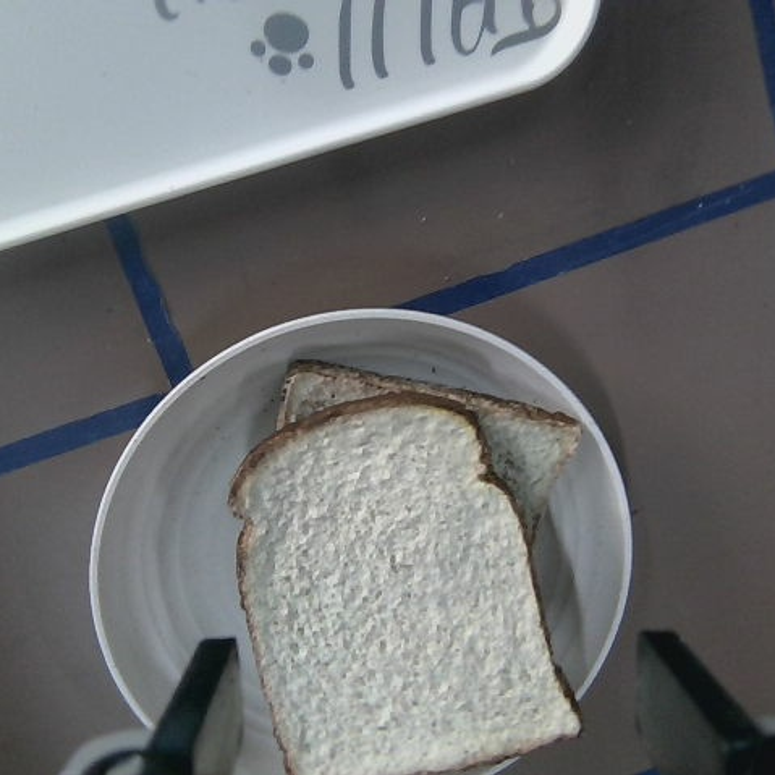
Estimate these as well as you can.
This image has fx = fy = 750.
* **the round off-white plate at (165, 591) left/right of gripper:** Left.
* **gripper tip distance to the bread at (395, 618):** 4 inches.
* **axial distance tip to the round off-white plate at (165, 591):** 5 inches.
